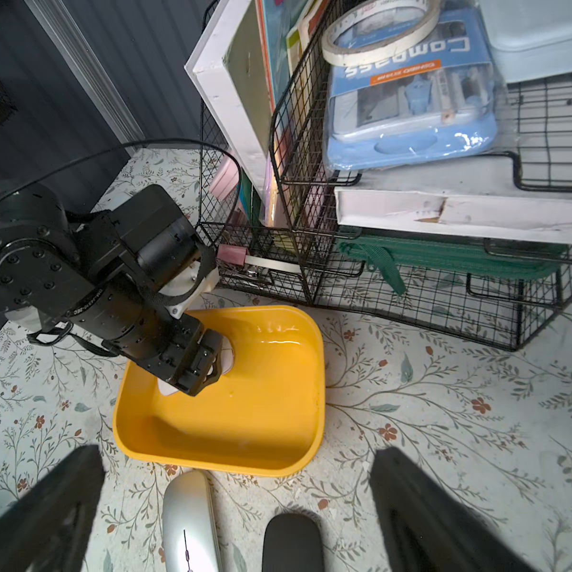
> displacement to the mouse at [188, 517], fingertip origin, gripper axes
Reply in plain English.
58 mm left, 272 mm down and 136 mm forward in the hand's frame.
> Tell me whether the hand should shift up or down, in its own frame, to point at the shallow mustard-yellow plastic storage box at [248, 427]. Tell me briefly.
It's down.
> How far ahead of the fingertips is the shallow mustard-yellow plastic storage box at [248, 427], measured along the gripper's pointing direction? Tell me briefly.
204 mm or so.
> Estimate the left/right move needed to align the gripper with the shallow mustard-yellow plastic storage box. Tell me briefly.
It's 6 mm right.
